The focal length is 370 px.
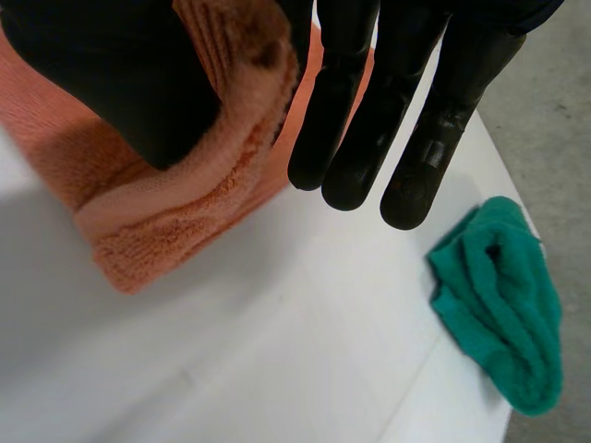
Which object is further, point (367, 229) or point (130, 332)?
point (367, 229)

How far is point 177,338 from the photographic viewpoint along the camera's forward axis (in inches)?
7.35

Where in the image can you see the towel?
(185, 203)

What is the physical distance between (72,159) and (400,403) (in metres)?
0.271

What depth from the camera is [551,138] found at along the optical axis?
1.927 ft

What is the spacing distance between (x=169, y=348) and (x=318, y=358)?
100 mm

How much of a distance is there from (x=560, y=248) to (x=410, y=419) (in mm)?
537

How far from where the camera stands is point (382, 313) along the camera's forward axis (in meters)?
0.292

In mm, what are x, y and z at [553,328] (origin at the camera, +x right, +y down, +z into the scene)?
(232, 98, 320)

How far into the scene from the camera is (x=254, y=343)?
0.212m

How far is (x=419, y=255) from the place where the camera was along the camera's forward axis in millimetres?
353

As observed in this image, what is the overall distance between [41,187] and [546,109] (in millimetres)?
684

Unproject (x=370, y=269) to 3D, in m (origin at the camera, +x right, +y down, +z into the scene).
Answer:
(0.065, 0.042, 0.300)

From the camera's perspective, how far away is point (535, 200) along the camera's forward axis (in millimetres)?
634

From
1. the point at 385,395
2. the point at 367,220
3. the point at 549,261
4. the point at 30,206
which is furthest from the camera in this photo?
the point at 549,261

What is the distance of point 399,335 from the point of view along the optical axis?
0.296m

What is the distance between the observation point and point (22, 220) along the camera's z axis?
16.2cm
